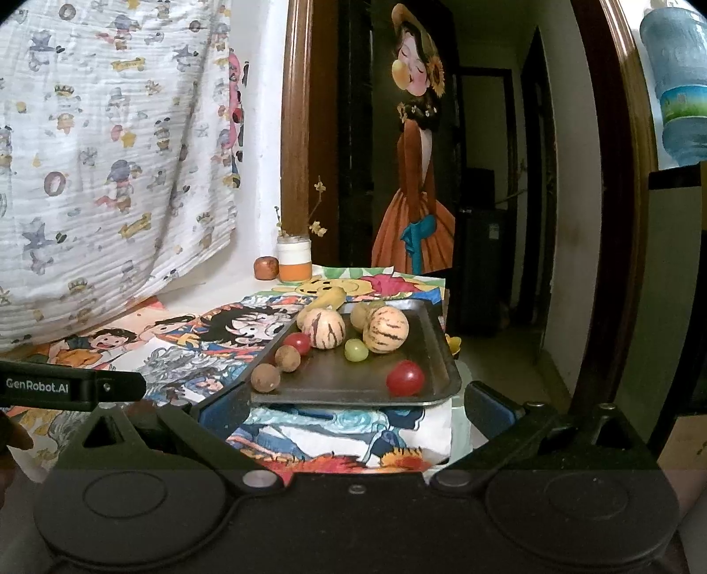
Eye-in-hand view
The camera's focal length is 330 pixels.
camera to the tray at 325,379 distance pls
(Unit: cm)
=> 32.2 cm
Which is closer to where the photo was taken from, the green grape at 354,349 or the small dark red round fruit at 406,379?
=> the small dark red round fruit
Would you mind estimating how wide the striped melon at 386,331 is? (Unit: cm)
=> 4.6 cm
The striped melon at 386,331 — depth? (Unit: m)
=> 0.349 m
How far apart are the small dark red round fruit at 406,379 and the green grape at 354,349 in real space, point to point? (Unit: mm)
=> 95 mm
